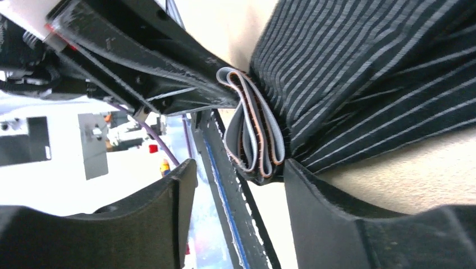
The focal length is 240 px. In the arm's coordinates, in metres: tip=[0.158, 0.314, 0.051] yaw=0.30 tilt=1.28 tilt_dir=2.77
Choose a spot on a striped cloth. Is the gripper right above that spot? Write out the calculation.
Striped cloth: pixel (362, 70)
Going straight down, the gripper lands at: (251, 161)
Gap right in the image ≈ 0.063 m
Gap up in the image ≈ 0.055 m
Image right, in the arm's axes = (cos(yaw), sin(yaw)) = (cos(0.30), sin(0.30)) = (0.955, 0.296)
Image up, in the arm's axes = (-sin(yaw), cos(yaw)) = (-0.296, 0.955)
Move = gap right × image right + gap up × image up = 0.063 × (0.955, 0.296) + 0.055 × (-0.296, 0.955) = (0.044, 0.071) m
Target = tip + move = (0.158, 0.314) + (0.044, 0.071) = (0.202, 0.385) m
Distance to move = √(0.044² + 0.071²) = 0.084 m
Lined up (within 0.02 m)? 0.084 ≥ 0.02, so no
